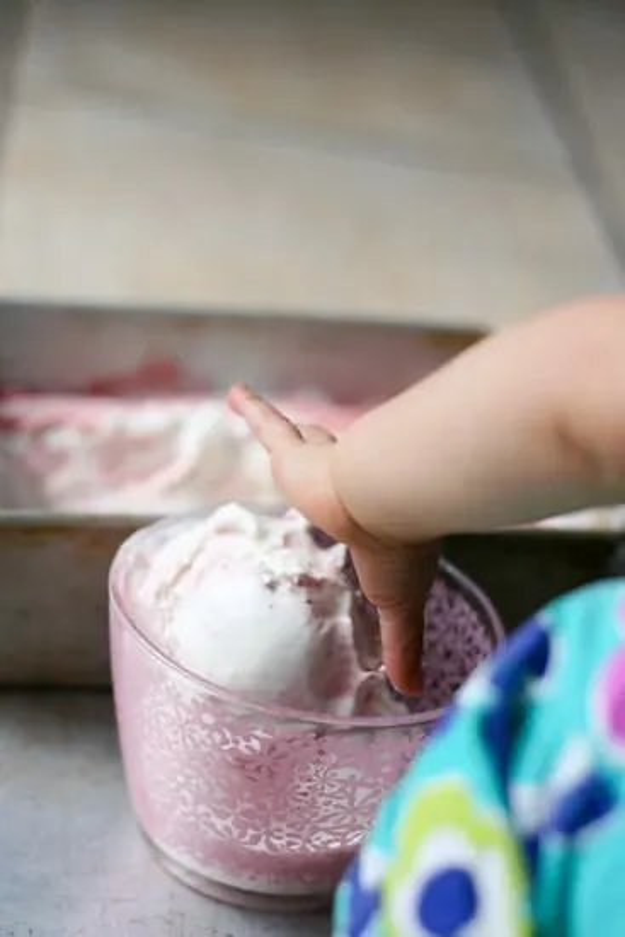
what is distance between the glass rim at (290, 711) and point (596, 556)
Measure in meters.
0.102 m
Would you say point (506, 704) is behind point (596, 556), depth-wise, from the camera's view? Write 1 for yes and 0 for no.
0
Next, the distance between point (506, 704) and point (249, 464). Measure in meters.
They're about 0.221 m apart.
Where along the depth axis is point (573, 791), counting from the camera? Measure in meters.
Close to 0.423 m.
